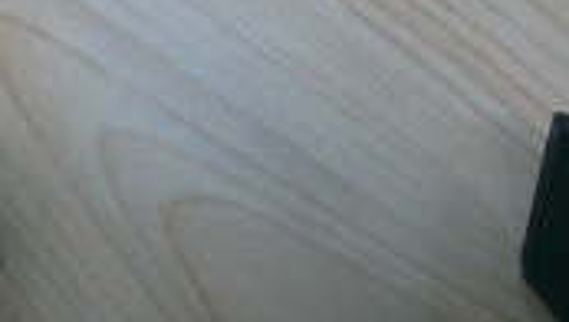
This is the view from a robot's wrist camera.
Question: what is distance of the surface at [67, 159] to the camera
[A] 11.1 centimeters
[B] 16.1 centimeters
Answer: A

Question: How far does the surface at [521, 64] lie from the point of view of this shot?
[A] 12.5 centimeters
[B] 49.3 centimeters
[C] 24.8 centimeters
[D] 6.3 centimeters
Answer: A

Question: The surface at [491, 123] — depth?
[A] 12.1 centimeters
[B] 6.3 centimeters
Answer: A

